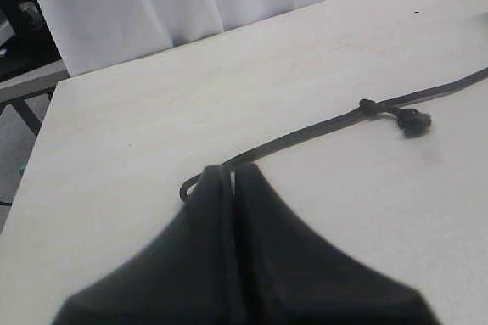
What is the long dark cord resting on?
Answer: A white tabletop
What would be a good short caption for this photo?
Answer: Dark knotted cord on a white table
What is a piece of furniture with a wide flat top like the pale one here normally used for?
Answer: It is used for holding things or working on at a convenient height.
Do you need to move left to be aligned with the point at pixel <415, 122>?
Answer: no
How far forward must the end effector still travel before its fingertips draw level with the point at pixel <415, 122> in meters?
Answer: 0.260
